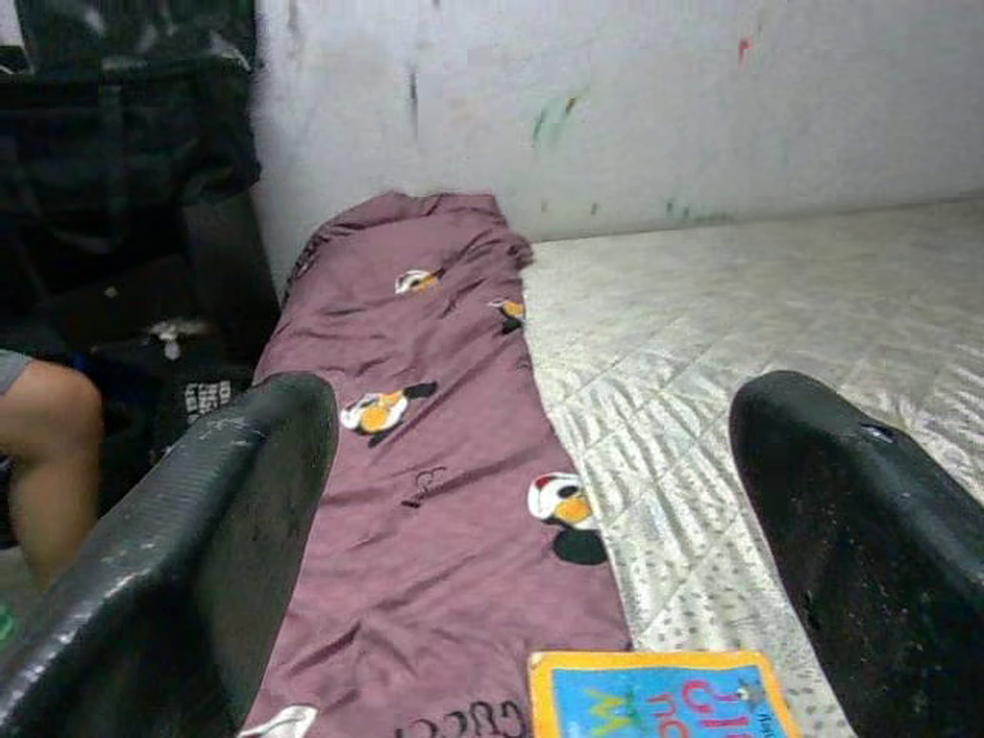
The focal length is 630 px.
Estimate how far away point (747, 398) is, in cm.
9.5
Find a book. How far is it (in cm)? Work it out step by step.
Pixel: (661, 697)
Endpoints: (531, 694), (783, 694)
Apparent span = 783 − 531 = 252 px
True span ≈ 17.7 cm
Depth = focal length × true span ÷ apparent span = 630 × 17.7 ÷ 252 = 44.2 cm
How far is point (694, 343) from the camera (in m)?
0.932
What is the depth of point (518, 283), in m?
1.163
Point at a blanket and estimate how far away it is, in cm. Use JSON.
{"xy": [432, 509], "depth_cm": 62.5}
